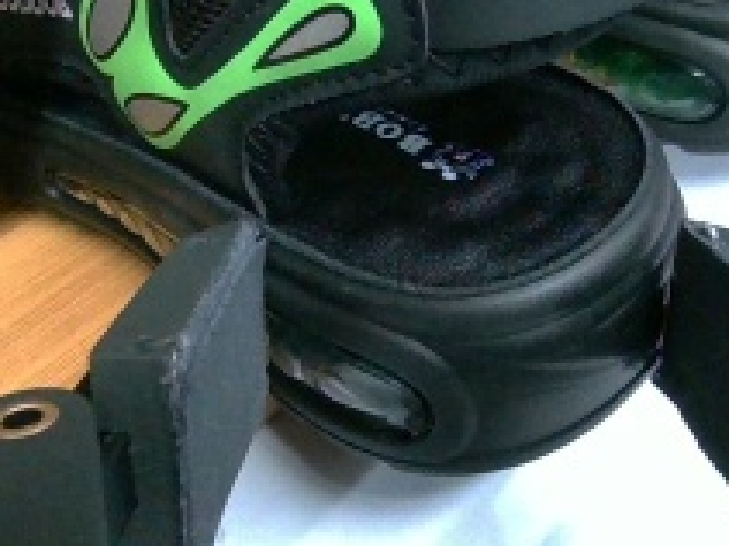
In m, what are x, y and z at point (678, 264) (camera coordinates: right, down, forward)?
(0.039, -0.001, 0.090)

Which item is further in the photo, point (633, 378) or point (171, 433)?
point (633, 378)

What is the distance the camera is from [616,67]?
158 millimetres

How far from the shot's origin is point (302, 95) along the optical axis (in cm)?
8.1

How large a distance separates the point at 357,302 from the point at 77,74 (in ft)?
0.241

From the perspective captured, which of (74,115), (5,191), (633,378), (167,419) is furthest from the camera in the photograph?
(5,191)

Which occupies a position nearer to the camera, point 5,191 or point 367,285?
point 367,285

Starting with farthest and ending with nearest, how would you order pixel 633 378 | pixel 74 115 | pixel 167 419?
1. pixel 74 115
2. pixel 633 378
3. pixel 167 419

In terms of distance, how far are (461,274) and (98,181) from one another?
69 mm

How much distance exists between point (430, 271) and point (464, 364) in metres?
0.011

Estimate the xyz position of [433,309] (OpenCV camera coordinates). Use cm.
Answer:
(0.8, 0.4, 8.2)

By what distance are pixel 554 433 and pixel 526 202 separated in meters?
0.028

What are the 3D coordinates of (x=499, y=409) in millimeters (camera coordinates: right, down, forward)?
(15, 15, 85)

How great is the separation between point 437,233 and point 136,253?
0.079 m

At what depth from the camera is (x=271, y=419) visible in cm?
13.5

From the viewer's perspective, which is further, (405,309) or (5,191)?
(5,191)

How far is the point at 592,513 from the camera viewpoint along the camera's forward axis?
12.8cm

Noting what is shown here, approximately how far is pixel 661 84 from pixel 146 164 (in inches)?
4.15

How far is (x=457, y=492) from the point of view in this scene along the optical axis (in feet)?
0.425

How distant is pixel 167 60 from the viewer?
0.300 ft

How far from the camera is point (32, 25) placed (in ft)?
0.418

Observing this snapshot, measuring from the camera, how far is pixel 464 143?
0.099 m

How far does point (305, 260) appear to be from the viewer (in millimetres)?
90
